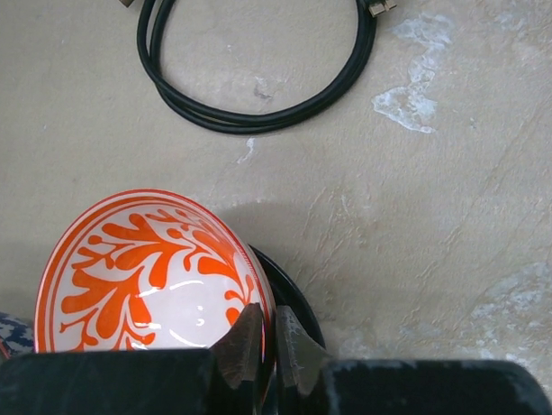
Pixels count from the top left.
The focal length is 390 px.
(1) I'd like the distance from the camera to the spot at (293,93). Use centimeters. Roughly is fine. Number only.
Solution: 21
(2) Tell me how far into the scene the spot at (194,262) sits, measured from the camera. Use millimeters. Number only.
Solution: 192
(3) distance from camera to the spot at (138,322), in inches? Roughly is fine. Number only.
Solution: 8
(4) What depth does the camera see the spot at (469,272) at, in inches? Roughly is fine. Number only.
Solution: 7
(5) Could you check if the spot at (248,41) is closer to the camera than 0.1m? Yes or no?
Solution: no
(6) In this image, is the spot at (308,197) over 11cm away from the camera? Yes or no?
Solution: yes
